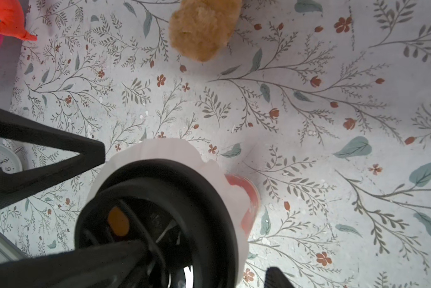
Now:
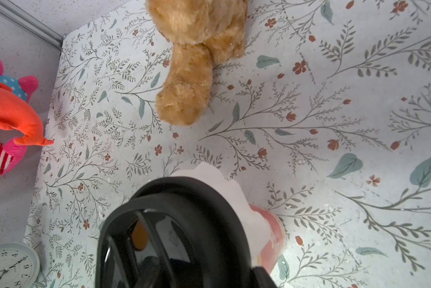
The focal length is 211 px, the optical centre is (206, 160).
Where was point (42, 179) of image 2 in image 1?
[23, 80]
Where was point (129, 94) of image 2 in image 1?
[134, 1]
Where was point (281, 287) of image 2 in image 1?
[259, 240]
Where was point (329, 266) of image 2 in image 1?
[307, 233]
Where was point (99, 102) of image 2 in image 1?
[95, 2]
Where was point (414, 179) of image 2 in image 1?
[414, 177]
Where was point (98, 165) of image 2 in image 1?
[89, 80]
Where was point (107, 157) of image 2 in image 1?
[101, 74]
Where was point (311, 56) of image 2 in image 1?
[361, 14]
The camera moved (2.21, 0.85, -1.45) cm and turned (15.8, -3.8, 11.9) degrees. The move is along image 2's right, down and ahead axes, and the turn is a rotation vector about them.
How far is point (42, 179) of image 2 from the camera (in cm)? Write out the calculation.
In image 1: (23, 80)
Lens distortion: small, but non-square pixels can throw off triangulation
Depth by eye ≈ 51.9 cm
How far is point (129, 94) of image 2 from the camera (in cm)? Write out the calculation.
In image 1: (134, 1)
Lens distortion: small, but non-square pixels can throw off triangulation
Depth by eye ≈ 42.1 cm
